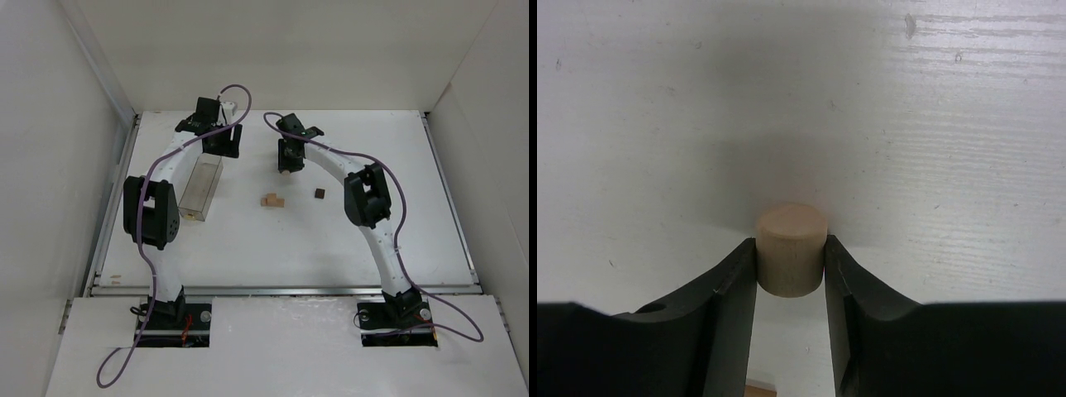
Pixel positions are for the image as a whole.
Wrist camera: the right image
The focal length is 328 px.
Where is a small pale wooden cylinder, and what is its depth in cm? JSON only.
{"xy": [791, 248], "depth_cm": 12.6}
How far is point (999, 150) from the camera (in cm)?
12.7
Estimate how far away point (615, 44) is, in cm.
13.1
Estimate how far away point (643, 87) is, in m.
0.137
